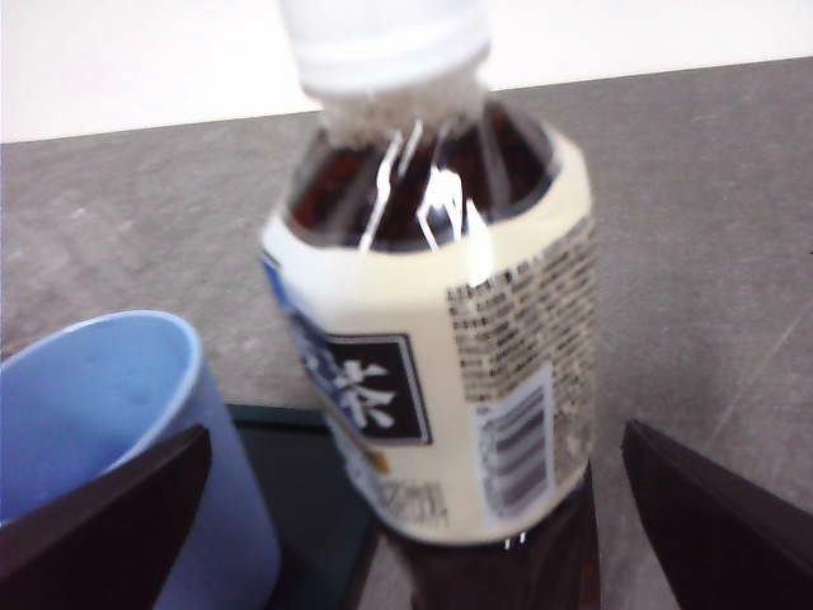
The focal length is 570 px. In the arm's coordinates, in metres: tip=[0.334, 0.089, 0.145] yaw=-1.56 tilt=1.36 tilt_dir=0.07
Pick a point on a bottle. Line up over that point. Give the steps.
Bottle: at (438, 319)
Where the gripper would land: (421, 440)
Offset right in the image ≈ 0.014 m
Offset up in the image ≈ -0.024 m, ignoring height (the point only appears above the landing spot because of the viewpoint)
Image right, in the arm's axes = (cos(yaw), sin(yaw)) = (cos(-1.56), sin(-1.56)) = (0.011, -1.000)
Image up, in the arm's axes = (-sin(yaw), cos(yaw)) = (1.000, 0.011)
Move = offset right * image right + offset up * image up = 0.014 * (0.011, -1.000) + (-0.024) * (1.000, 0.011) = (-0.024, -0.014) m
Goal = tip + move = (0.334, 0.089) + (-0.024, -0.014) = (0.310, 0.075) m
Length of the move = sqrt((-0.024)^2 + (-0.014)^2) = 0.028 m
Already lined up (within 0.02 m)? 0.028 >= 0.02, so no
